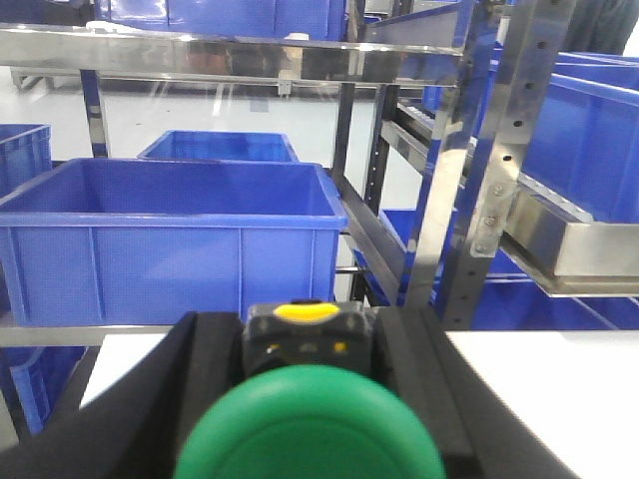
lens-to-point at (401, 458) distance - 70 millimetres.
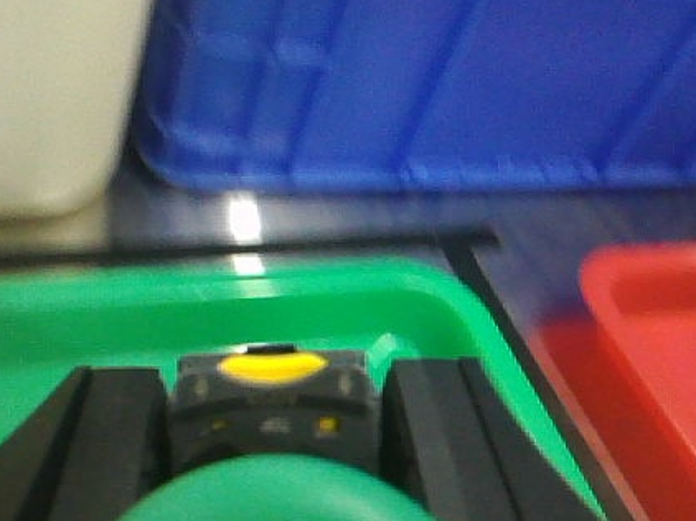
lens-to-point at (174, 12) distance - 358 millimetres.
